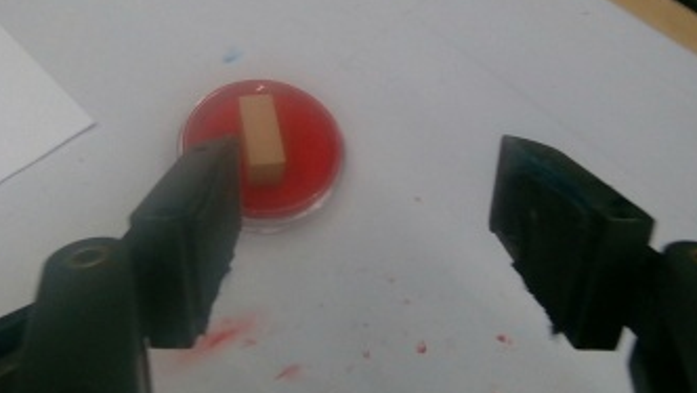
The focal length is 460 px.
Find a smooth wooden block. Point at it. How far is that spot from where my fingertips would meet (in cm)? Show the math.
Where the fingertips would meet: at (367, 181), depth ≈ 11.2 cm
Smooth wooden block: at (261, 137), depth ≈ 19.2 cm
Ahead = object depth - fingertip depth = 19.2 - 11.2 = 8.0 cm
Right of the fingertips ≈ -3.8 cm
Down from the fingertips ≈ -1.4 cm
Straight-line distance = sqrt(ahead^2 + right^2 + down^2) = sqrt(8.0^2 + (-3.8)^2 + (-1.4)^2) = 9.0 cm
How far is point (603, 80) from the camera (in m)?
0.312
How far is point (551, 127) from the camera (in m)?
0.280
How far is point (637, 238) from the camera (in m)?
0.069
